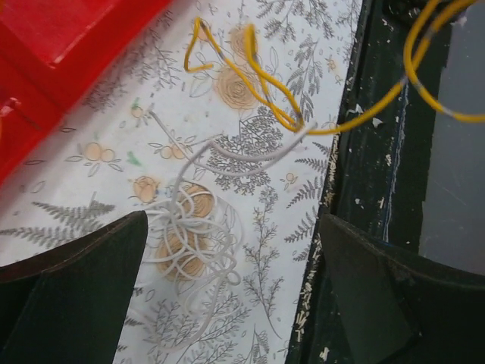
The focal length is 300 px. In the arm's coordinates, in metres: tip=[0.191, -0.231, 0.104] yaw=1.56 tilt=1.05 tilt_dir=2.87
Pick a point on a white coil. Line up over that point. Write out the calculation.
White coil: pixel (193, 243)
Spot straight below the gripper: (189, 220)
Gap right in the image: about 0.003 m
Gap up in the image: about -0.018 m
Image right, in the arm's axes = (cos(yaw), sin(yaw)) = (cos(1.56), sin(1.56)) = (0.011, 1.000)
Image up, in the arm's axes = (-sin(yaw), cos(yaw)) = (-1.000, 0.011)
Move = gap right * image right + gap up * image up = 0.003 * (0.011, 1.000) + (-0.018) * (-1.000, 0.011) = (0.018, 0.003) m
New position = tip + move = (0.191, -0.231) + (0.018, 0.003) = (0.209, -0.228) m
Distance to move = sqrt(0.018^2 + 0.003^2) = 0.018 m
Lined up before the move (within 0.02 m)? 0.018 < 0.02, so yes
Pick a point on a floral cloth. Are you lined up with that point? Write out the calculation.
Floral cloth: pixel (303, 69)
Spot straight below the gripper: (189, 220)
Gap right in the image: about 0.107 m
Gap up in the image: about 0.143 m
Image right, in the arm's axes = (cos(yaw), sin(yaw)) = (cos(1.56), sin(1.56)) = (0.011, 1.000)
Image up, in the arm's axes = (-sin(yaw), cos(yaw)) = (-1.000, 0.011)
Move = gap right * image right + gap up * image up = 0.107 * (0.011, 1.000) + 0.143 * (-1.000, 0.011) = (-0.142, 0.109) m
New position = tip + move = (0.191, -0.231) + (-0.142, 0.109) = (0.049, -0.122) m
Distance to move = sqrt((-0.142)^2 + 0.109^2) = 0.179 m
Lined up (within 0.02 m)? 0.179 >= 0.02, so no
